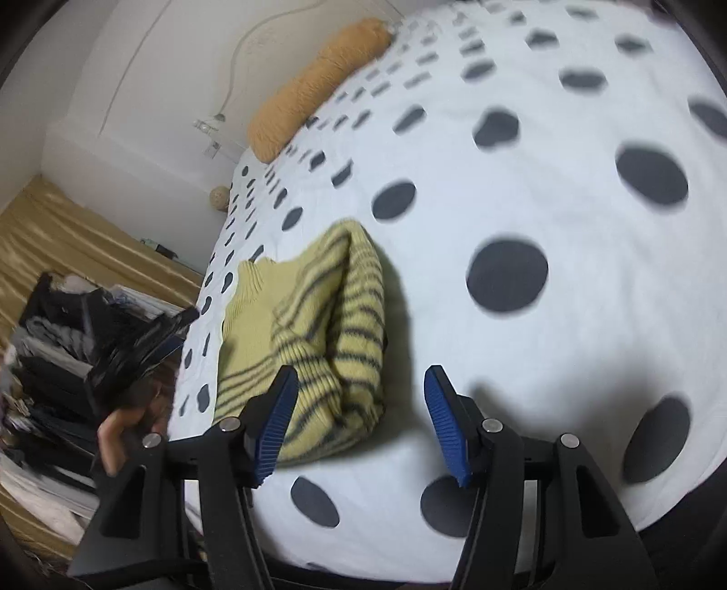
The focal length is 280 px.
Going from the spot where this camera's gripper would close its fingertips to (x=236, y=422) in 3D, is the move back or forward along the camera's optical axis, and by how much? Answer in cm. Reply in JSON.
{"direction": "back", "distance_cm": 5.2}

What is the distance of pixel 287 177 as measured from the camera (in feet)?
2.289

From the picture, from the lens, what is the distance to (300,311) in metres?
0.218

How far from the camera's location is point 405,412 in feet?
0.595

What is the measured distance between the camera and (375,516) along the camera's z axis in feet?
0.526

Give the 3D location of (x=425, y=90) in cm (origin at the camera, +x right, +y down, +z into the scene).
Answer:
(10.4, -33.9, 35.7)

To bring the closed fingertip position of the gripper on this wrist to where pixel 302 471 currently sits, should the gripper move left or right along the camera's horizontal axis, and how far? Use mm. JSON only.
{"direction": "left", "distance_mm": 57}

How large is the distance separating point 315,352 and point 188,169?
2.270 metres

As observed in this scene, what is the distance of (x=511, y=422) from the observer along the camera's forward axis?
129 mm

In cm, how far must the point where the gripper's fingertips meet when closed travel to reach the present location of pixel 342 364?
5.4

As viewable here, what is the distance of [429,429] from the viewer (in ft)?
0.537

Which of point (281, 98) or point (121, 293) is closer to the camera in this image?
point (281, 98)

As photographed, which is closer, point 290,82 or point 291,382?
point 291,382

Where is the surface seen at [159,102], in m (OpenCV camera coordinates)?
(-1.443, -1.394, 1.222)

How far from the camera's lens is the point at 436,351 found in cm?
18.3

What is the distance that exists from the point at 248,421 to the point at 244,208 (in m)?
1.098

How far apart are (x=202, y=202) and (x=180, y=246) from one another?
1.463 ft

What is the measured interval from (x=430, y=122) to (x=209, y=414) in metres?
0.589

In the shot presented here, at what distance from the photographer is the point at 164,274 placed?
177.3cm

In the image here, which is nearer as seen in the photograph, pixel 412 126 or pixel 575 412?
pixel 575 412

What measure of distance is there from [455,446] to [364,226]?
0.268m

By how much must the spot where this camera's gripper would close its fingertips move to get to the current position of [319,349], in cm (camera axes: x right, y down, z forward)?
(-3.1, 0.0, 6.4)

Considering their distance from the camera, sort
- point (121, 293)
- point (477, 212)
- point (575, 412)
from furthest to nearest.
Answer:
1. point (121, 293)
2. point (477, 212)
3. point (575, 412)

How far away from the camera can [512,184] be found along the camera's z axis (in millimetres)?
187

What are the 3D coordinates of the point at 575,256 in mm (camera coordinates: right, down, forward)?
(128, -25, 131)

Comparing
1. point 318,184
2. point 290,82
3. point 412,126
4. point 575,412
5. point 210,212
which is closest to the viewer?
point 575,412

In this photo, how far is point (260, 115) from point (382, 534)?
4.787ft
